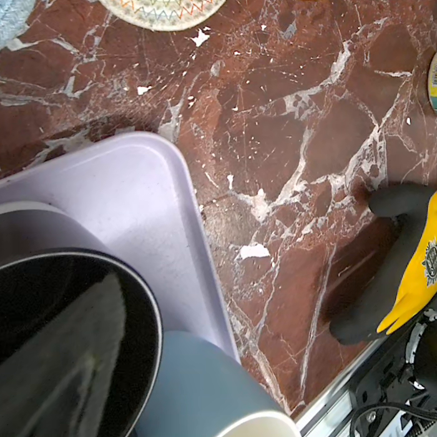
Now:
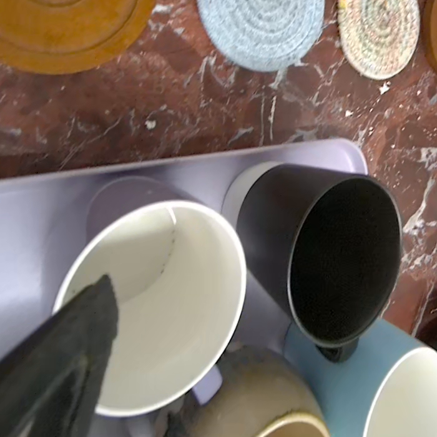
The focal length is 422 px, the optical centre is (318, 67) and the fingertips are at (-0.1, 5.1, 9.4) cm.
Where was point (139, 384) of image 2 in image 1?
out of view
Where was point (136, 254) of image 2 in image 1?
out of view
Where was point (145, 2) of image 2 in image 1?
out of view
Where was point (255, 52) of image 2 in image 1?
out of view
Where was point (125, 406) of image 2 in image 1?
out of view
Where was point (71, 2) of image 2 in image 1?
out of view
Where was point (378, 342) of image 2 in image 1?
[195, 404]
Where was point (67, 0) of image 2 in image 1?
out of view
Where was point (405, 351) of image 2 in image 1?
[229, 421]
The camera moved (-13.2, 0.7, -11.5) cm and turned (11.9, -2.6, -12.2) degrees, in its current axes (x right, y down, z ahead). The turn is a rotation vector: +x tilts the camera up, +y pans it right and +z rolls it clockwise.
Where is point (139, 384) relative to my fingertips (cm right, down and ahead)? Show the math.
In image 1: out of view, so can't triangulate
Depth by eye ≈ 19.7 cm
Right of the camera ≈ -8.4 cm
Down from the camera ≈ 13.9 cm
Offset = (right, down, depth) − fingertips = (-8.4, 13.9, 19.7) − (-0.1, 5.1, 9.4) = (-8.3, 8.8, 10.3) cm
Between the fingers? no
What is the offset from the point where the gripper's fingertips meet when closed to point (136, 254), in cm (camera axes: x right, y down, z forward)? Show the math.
In image 1: out of view, so can't triangulate
Depth by eye ≈ 26.2 cm
Right of the camera ≈ -11.3 cm
Down from the camera ≈ 10.9 cm
Offset = (right, down, depth) − fingertips = (-11.3, 10.9, 26.2) − (-0.1, 5.1, 9.4) = (-11.2, 5.8, 16.8) cm
Between the fingers? no
